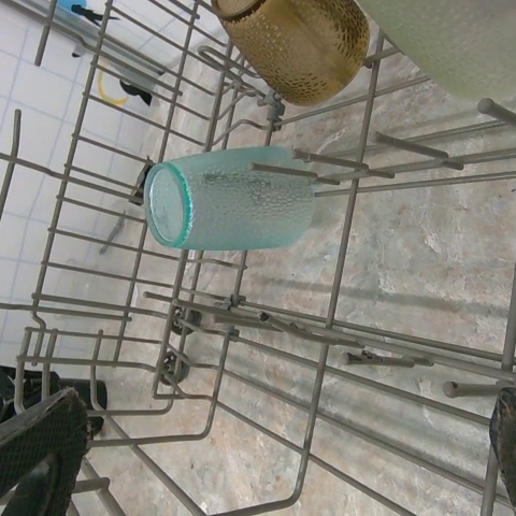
Q: Taking x as the pixel column, increasing rightward, which object would argmin over x return: the pale green cup @ (478, 38) or the amber cup @ (296, 38)?
A: the amber cup
Q: If I flick the pale green cup @ (478, 38) sideways toward whichever left-or-right border of the image is closest, does it go right or left?
A: right
Q: If the two objects were slid sideways until they lined up along the camera's line of sight, which would be blocked from view, the light blue cup @ (231, 199) or the pale green cup @ (478, 38)?
A: the light blue cup
